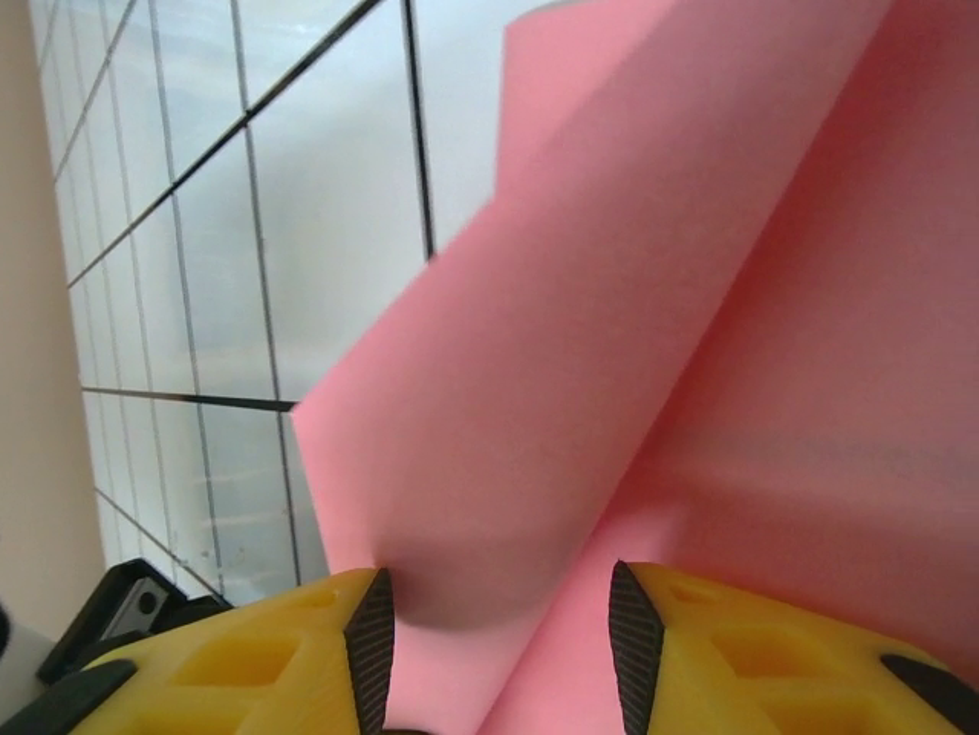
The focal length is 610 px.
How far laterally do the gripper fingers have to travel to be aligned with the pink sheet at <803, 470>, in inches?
Something like 1.6 in to the right.

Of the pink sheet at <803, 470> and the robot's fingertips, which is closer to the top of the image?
The pink sheet at <803, 470> is nearer the top of the image than the robot's fingertips.

